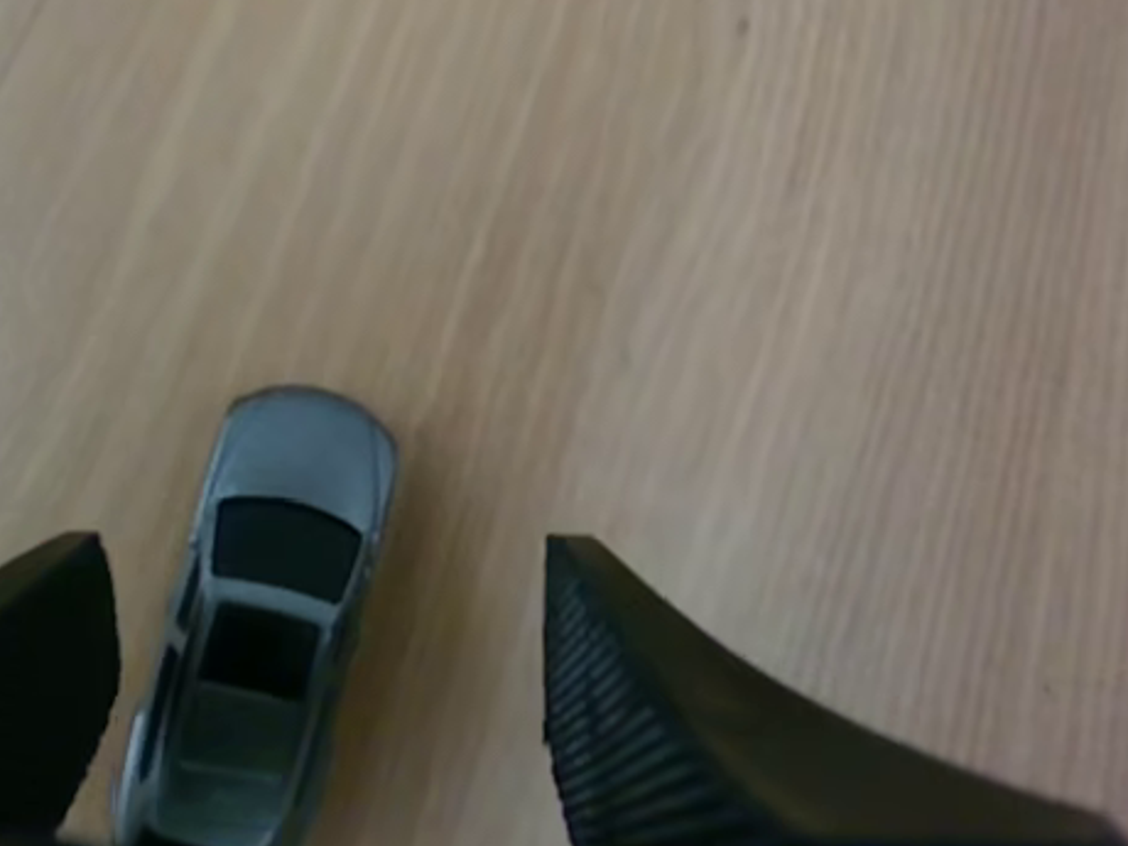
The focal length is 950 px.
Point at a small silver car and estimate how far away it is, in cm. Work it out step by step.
Position in the image: (261, 658)
Edge pixels: (172, 616), (350, 660)
Size in the image = √((350 - 172)² + (660 - 616)²) = 183 px
True size ≈ 2.4 cm
Depth = focal length × true size / size in the image = 950 × 2.4 / 183 = 12.5 cm
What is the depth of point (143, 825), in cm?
11.7
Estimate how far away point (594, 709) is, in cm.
9.9
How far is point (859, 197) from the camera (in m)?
0.168
